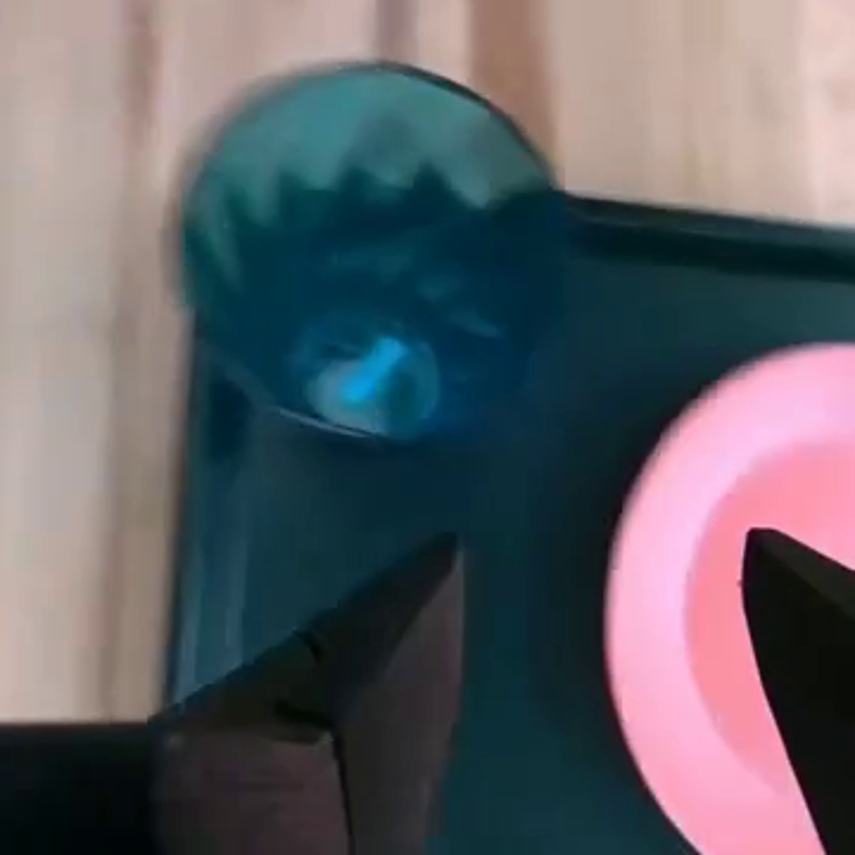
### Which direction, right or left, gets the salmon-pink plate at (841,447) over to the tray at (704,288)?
Left.

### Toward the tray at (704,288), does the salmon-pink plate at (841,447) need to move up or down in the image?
Up.

